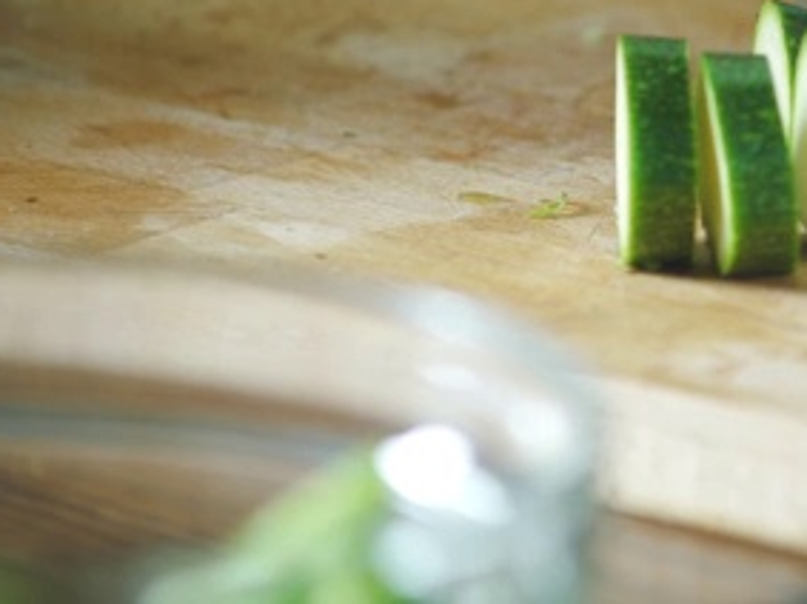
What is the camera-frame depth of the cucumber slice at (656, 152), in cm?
85.9
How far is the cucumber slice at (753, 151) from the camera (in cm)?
85.5
